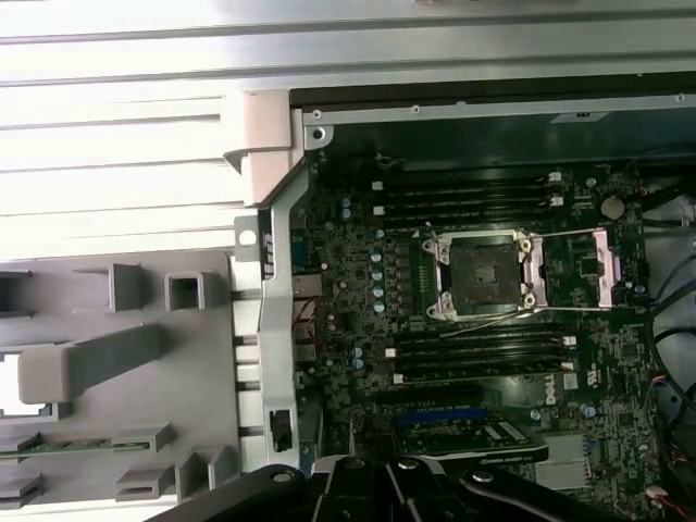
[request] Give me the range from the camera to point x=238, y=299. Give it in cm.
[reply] 38.0
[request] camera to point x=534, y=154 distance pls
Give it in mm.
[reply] 338
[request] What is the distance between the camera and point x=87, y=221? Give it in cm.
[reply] 37.9
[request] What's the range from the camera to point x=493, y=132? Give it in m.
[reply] 0.261
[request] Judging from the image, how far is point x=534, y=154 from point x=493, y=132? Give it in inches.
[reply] 3.8
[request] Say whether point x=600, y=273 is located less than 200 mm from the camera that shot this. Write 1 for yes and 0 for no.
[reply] 0
